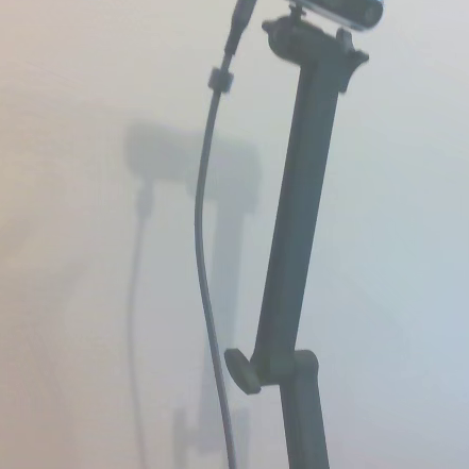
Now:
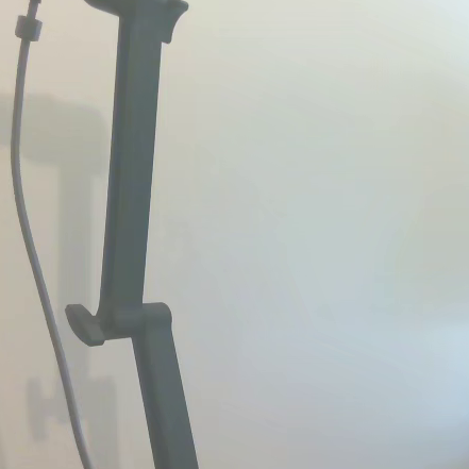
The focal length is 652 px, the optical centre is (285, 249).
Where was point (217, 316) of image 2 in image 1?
[348, 353]
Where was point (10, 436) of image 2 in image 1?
[154, 463]
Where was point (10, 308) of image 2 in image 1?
[164, 339]
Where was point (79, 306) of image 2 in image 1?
[236, 351]
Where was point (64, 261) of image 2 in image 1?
[215, 294]
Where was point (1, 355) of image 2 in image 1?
[153, 384]
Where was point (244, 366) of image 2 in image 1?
[369, 405]
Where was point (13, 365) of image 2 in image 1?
[162, 394]
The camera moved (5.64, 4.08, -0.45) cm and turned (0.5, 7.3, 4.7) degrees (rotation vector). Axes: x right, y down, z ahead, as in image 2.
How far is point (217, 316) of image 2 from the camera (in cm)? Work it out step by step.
Match in image 1: (348, 353)
Lens distortion: small
With the camera's turn undone = (348, 353) rotated by (-0.5, -7.3, -4.7) degrees = (273, 356)
Disparity in x = 273 - 217 = 56 px
Pixels from centre = 273 - 285 = -12 px
Depth = (focal length × move right - pixels from centre × move ahead) / disparity = (652 × 5.64 - (-12) × (-0.45)) / 56 = (3677.28 - 5.4) / 56 = 3671.88 / 56 = 65.6 cm
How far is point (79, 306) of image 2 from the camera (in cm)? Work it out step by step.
Match in image 1: (236, 351)
Lens distortion: small
With the camera's turn undone = (236, 351) rotated by (-0.5, -7.3, -4.7) degrees = (160, 366)
Disparity in x = 160 - 79 = 81 px
Pixels from centre = 160 - 285 = -125 px
Depth = (focal length × move right - pixels from centre × move ahead) / disparity = (652 × 5.64 - (-125) × (-0.45)) / 81 = (3677.28 - 56.25) / 81 = 3621.03 / 81 = 44.7 cm
